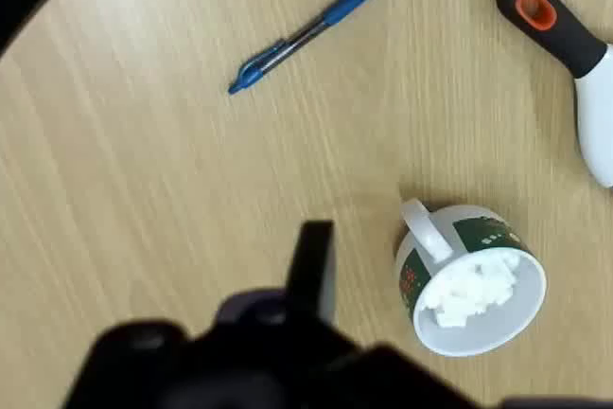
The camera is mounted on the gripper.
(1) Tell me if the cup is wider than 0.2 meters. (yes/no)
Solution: no
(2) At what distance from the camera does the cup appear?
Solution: 0.57 meters
